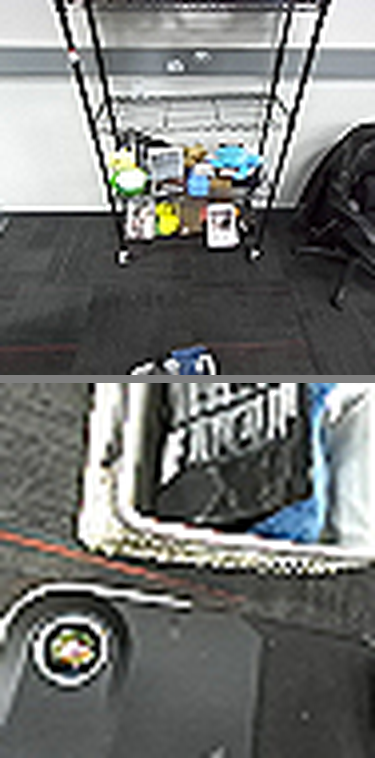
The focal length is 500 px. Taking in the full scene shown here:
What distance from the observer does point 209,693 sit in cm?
46.5

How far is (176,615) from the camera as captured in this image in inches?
18.67

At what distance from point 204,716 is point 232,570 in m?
0.36

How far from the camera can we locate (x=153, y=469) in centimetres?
67.4

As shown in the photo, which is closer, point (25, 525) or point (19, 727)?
point (19, 727)

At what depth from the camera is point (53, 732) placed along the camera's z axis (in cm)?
41.7

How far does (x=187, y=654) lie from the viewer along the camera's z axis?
0.47 m

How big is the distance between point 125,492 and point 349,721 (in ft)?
1.16

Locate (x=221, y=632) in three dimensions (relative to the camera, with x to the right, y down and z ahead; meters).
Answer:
(0.033, 0.059, 0.483)

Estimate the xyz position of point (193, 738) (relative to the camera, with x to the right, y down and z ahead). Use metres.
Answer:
(0.006, 0.148, 0.449)

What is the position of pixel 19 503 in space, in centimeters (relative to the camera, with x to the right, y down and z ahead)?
(-21.3, -8.8, 70.4)

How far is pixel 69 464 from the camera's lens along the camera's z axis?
0.73m

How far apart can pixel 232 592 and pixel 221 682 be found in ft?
1.07

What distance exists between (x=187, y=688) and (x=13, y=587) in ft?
1.06

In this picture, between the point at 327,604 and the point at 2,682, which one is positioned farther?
the point at 327,604

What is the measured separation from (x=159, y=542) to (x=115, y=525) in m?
0.06

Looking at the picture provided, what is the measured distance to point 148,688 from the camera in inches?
17.70

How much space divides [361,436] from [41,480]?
0.46 metres

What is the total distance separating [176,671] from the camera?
461 mm

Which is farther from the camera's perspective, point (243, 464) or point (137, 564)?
point (137, 564)

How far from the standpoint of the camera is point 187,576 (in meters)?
0.77
